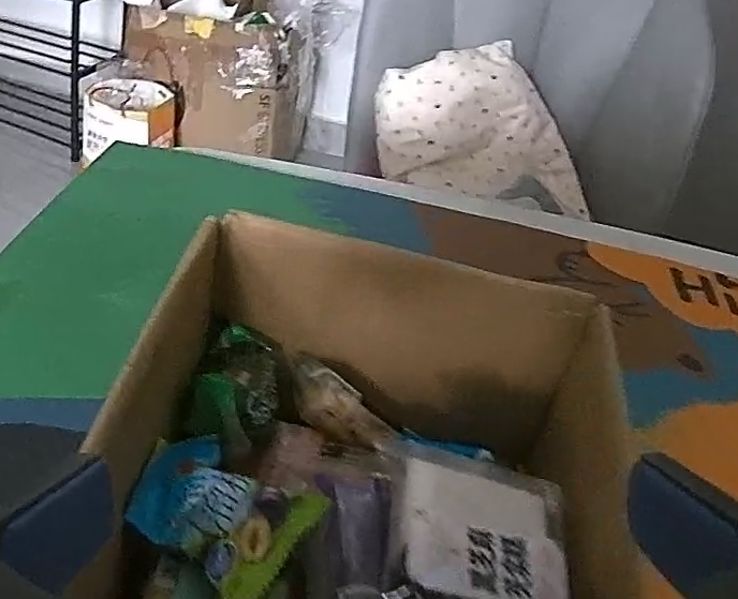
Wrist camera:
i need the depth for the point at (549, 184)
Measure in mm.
Roughly 1029 millimetres.

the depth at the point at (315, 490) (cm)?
The depth is 27.0 centimetres.

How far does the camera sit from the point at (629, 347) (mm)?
I'd say 456 millimetres.

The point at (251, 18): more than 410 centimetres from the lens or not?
No.

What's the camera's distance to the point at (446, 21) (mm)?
1024 millimetres, roughly.

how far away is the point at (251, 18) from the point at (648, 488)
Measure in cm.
Around 176.4 centimetres, point to point.

